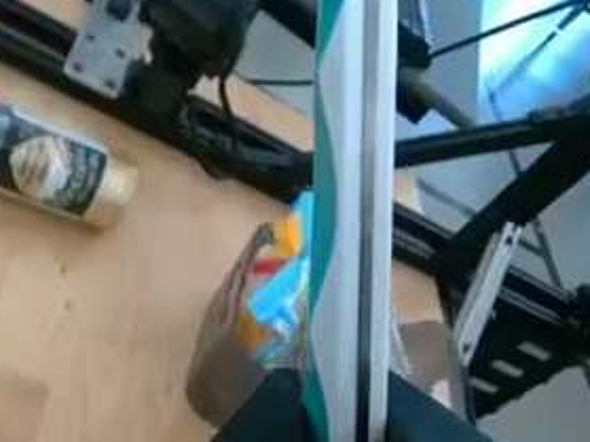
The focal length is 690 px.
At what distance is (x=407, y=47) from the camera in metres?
0.916

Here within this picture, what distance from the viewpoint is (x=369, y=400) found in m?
0.085

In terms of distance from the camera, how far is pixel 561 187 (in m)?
0.673

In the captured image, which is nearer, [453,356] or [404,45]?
[453,356]

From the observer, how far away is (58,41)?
618 mm

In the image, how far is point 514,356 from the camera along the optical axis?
32.59 inches

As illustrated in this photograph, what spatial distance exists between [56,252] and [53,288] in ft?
0.104

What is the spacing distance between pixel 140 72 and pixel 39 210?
7.13 inches

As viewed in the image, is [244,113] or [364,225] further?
[244,113]

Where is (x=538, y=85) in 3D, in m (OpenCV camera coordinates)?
(1.413, -0.783, 4.133)

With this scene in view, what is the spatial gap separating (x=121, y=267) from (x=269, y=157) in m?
0.213

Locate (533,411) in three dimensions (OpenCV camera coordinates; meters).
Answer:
(0.784, 0.628, 2.249)

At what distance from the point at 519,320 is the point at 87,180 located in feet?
1.777

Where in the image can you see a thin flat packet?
(345, 201)

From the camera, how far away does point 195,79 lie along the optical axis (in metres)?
0.610

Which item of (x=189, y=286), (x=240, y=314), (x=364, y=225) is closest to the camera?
(x=364, y=225)

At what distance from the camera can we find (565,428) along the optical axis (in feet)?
7.507

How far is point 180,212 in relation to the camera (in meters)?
0.586
